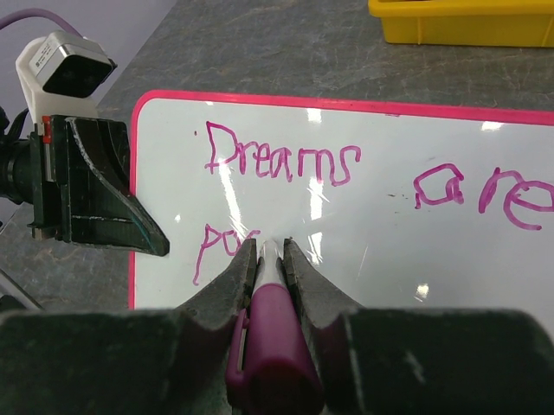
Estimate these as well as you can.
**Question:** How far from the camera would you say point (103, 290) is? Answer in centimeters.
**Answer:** 43.2 cm

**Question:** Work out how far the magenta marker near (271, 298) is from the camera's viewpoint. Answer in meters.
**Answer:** 0.092 m

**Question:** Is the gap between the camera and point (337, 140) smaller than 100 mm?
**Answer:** no

